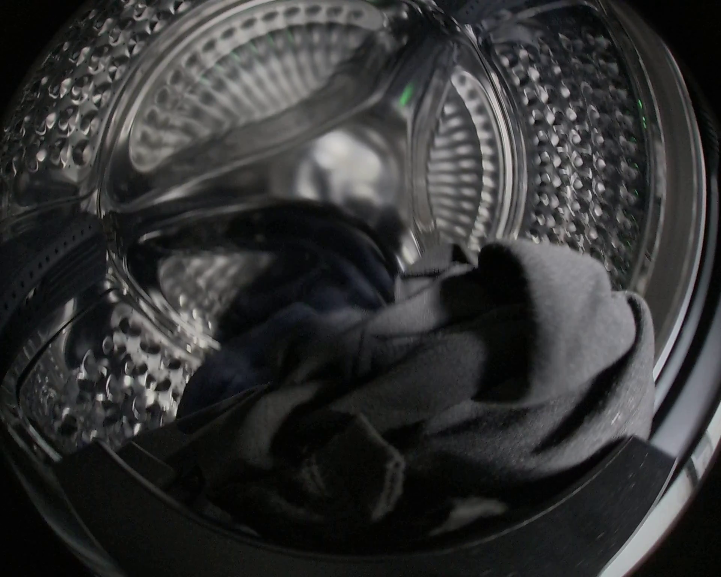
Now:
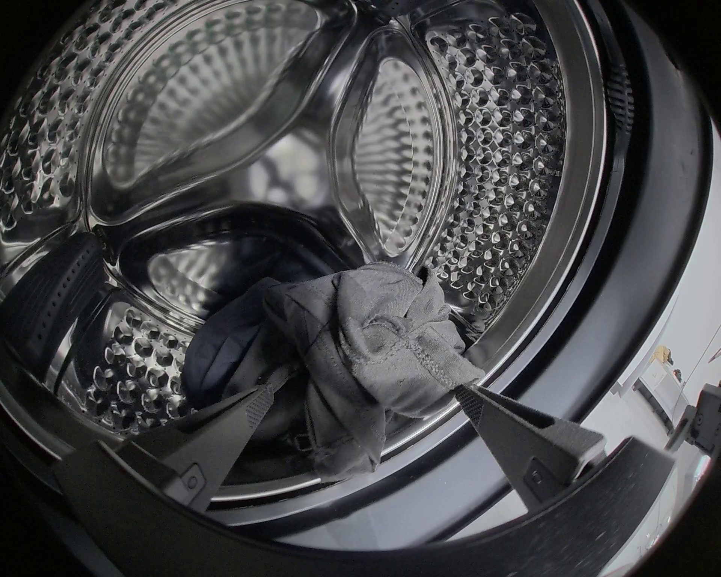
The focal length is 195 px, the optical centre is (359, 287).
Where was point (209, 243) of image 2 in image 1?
[236, 249]
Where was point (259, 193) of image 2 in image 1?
[305, 189]
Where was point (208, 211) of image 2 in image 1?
[241, 207]
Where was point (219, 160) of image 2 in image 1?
[261, 145]
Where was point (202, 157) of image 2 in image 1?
[240, 140]
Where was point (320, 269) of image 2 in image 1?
[369, 298]
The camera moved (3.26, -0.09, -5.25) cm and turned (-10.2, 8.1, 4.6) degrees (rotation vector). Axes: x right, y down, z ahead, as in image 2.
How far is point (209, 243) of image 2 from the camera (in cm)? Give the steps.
In image 1: (236, 249)
Lens distortion: too large to triangulate
Depth ≈ 18.3 cm
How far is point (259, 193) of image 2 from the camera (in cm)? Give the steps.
In image 1: (305, 189)
Lens distortion: too large to triangulate
Depth ≈ 17.5 cm
